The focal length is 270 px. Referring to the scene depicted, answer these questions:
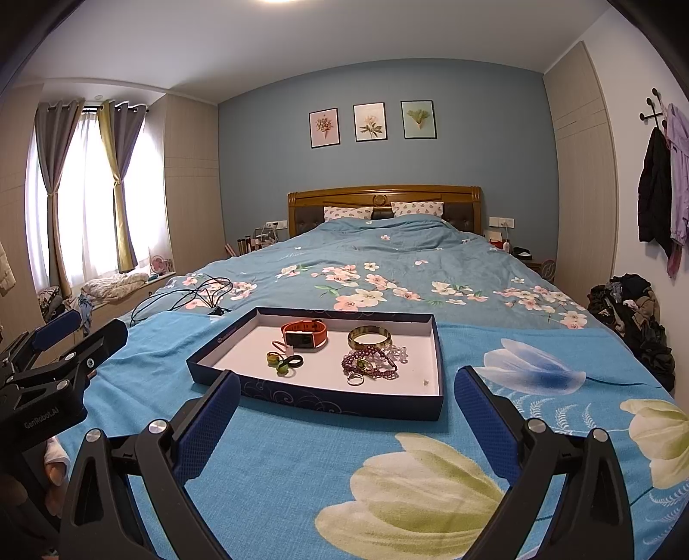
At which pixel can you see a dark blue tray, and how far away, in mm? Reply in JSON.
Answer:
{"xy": [344, 404], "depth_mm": 238}

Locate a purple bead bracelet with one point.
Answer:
[370,364]

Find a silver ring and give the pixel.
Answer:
(355, 379)

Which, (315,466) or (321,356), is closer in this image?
(315,466)

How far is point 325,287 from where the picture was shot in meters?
0.734

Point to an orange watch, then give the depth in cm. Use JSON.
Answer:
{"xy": [305, 334], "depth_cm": 36.1}

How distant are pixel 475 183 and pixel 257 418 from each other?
244.5cm

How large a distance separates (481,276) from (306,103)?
2398 millimetres

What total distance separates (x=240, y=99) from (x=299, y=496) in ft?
11.272

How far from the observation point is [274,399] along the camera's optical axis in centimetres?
25.9

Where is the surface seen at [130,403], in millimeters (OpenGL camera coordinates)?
(-272, -133, -232)

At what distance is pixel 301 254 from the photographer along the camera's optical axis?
4.008ft

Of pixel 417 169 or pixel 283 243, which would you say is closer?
pixel 283 243

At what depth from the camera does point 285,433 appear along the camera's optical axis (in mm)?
221

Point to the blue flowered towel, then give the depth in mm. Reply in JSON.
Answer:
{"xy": [388, 482], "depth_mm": 165}

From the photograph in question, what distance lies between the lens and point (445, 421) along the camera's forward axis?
22.0cm

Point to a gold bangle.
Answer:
(369, 337)

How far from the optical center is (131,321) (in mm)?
758

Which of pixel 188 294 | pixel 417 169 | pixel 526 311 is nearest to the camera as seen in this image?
pixel 526 311

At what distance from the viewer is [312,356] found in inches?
13.70

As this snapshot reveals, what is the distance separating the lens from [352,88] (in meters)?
1.957

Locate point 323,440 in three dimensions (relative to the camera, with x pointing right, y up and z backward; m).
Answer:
(-0.020, -0.127, -0.214)

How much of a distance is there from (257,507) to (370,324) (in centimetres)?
30.5
